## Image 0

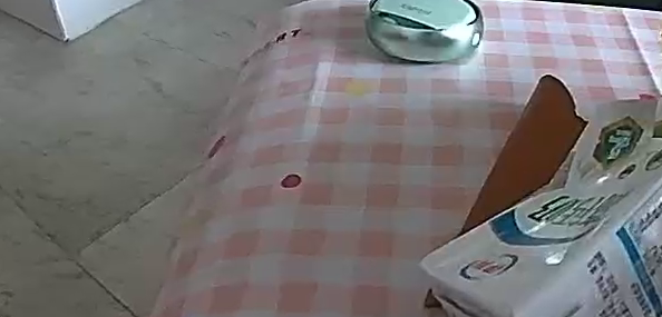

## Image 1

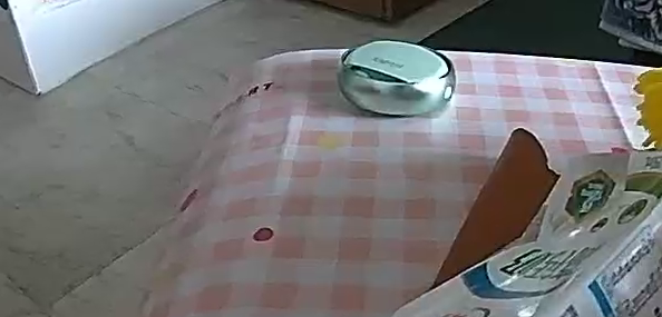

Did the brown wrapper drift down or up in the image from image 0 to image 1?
Down

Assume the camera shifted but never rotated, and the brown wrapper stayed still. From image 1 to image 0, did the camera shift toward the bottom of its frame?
Yes

